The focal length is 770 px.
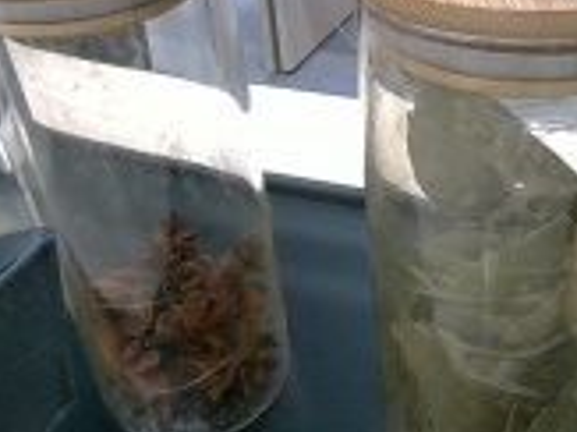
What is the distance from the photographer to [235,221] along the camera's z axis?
8.32 inches

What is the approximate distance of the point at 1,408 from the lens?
0.269 feet

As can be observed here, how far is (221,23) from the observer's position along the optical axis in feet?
0.613

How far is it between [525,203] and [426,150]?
20mm

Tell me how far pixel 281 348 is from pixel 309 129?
0.181m

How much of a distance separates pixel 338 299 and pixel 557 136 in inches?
6.97

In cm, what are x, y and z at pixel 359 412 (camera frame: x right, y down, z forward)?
(2.4, 6.4, 25.2)

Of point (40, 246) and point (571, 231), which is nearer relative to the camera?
point (40, 246)

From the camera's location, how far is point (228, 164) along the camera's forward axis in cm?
20.1

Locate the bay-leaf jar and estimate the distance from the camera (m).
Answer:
(522, 246), 0.139 m

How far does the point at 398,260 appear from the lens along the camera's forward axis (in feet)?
0.520

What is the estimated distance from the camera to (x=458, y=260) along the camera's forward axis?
14.6 centimetres

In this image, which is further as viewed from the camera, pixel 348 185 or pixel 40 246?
pixel 348 185

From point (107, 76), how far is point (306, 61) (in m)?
1.762

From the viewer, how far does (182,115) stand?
0.607 feet

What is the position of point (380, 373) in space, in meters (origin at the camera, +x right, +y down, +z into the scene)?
(0.024, 0.040, 0.196)

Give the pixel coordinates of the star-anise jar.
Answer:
(132, 175)

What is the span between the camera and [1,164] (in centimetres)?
26.2

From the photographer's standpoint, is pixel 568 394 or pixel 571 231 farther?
pixel 568 394
